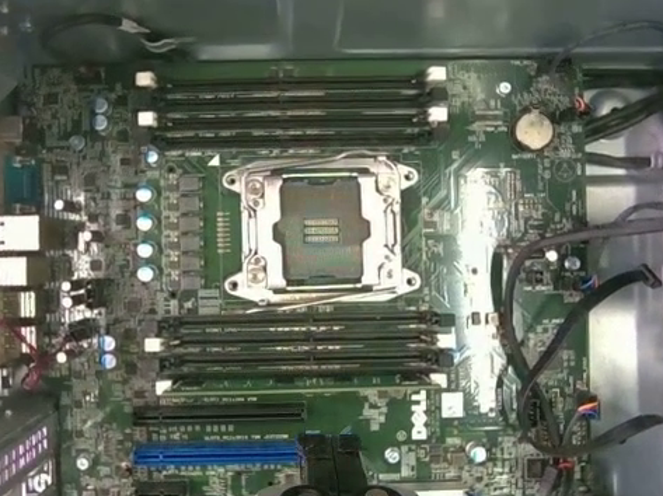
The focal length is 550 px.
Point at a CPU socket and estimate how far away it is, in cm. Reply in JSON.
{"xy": [320, 219], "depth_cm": 29.4}
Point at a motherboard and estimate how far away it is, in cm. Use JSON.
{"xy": [254, 254], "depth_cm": 29.3}
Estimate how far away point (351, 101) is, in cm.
29.5
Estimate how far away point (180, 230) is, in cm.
29.4
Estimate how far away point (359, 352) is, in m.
0.29
